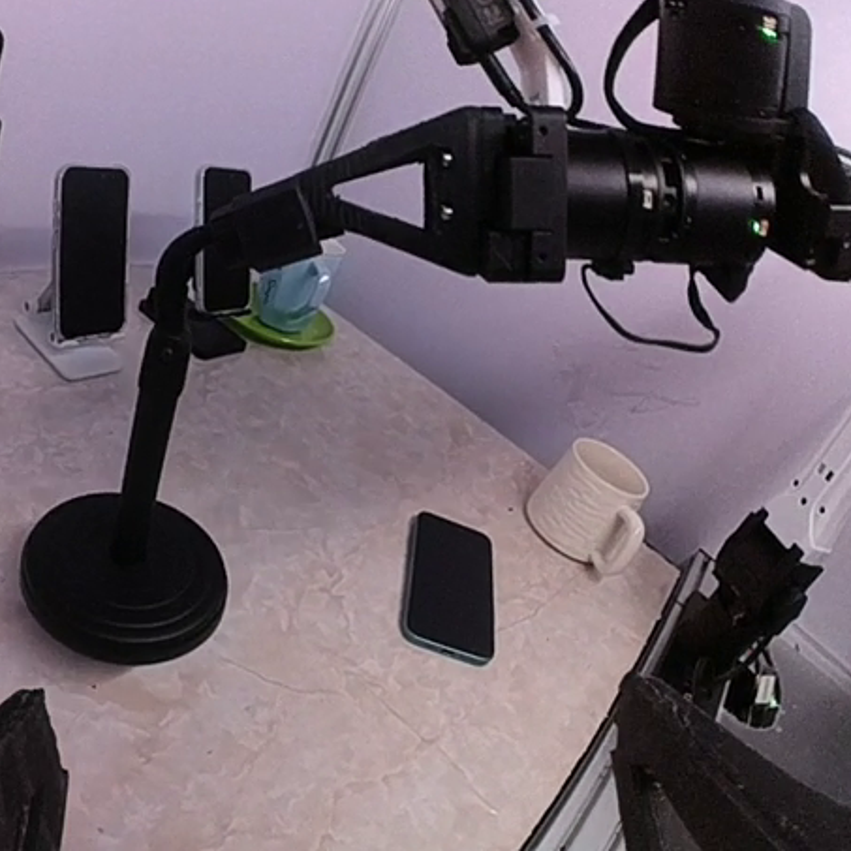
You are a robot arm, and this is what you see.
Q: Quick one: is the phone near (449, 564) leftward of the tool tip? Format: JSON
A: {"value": false}
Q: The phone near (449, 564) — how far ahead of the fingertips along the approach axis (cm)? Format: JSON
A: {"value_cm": 34.0}
